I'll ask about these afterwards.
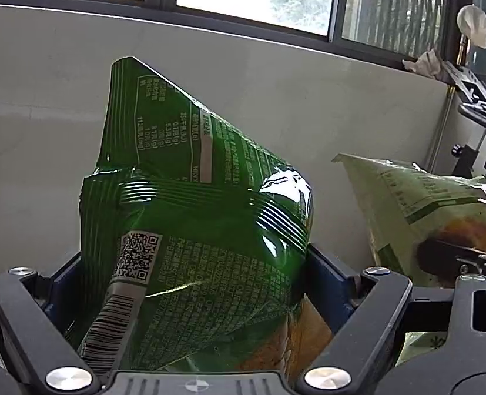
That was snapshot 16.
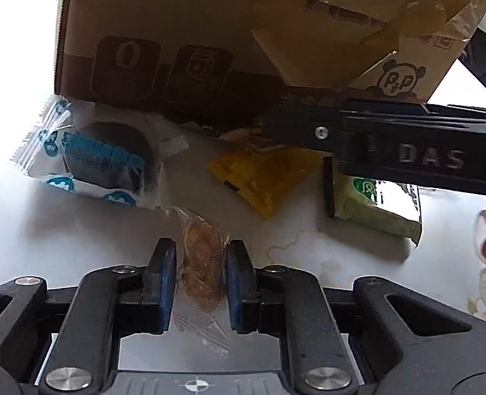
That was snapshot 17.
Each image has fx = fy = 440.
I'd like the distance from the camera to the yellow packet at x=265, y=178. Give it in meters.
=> Roughly 0.249 metres from the viewpoint.
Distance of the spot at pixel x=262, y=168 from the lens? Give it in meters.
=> Roughly 0.251 metres from the viewpoint.
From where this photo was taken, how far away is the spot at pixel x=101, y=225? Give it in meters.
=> Looks like 0.201 metres.
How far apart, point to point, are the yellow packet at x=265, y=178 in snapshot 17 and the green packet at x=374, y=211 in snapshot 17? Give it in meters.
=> 0.070 metres
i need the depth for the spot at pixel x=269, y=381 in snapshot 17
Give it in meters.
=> I'd estimate 0.065 metres.
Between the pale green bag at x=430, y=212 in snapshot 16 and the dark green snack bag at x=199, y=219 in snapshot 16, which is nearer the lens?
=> The nearer one is the dark green snack bag.
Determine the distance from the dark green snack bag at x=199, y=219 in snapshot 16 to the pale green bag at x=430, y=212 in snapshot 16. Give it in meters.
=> Straight line: 0.152 metres.
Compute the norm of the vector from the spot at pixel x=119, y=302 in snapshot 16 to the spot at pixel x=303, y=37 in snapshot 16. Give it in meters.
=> Best guess: 1.654 metres.
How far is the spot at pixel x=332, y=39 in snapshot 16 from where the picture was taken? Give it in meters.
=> 1.672 metres.
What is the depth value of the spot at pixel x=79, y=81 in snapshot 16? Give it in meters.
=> Its depth is about 1.239 metres.
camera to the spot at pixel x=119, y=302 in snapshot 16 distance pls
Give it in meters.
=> Roughly 0.108 metres.
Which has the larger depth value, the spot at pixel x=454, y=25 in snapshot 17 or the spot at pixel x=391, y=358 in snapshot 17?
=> That's the spot at pixel x=454, y=25 in snapshot 17.
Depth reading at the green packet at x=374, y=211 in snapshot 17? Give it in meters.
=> 0.258 metres, roughly.
